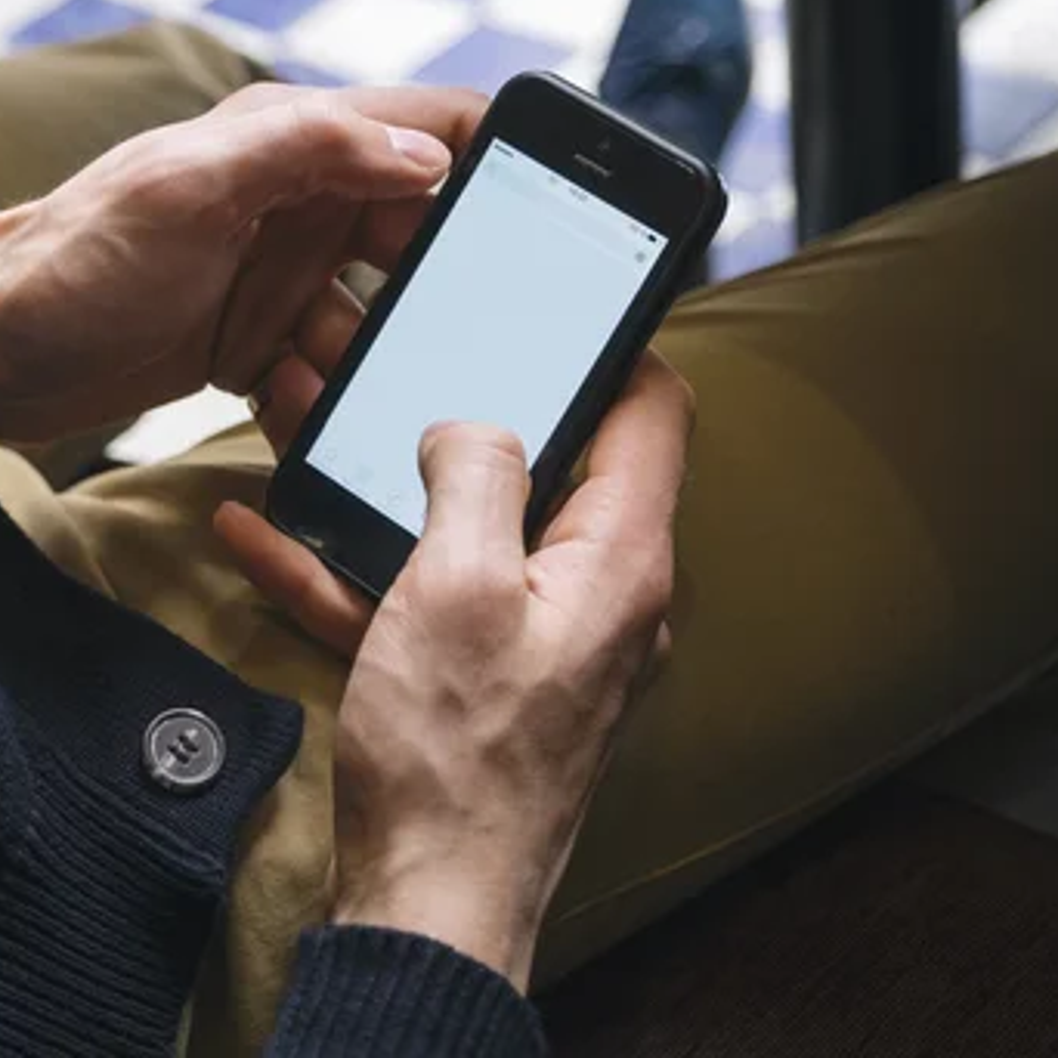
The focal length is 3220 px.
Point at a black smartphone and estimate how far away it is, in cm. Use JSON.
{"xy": [502, 317], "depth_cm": 73.9}
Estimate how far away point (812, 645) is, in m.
0.714
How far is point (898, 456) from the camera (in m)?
0.734
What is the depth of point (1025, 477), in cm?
73.5
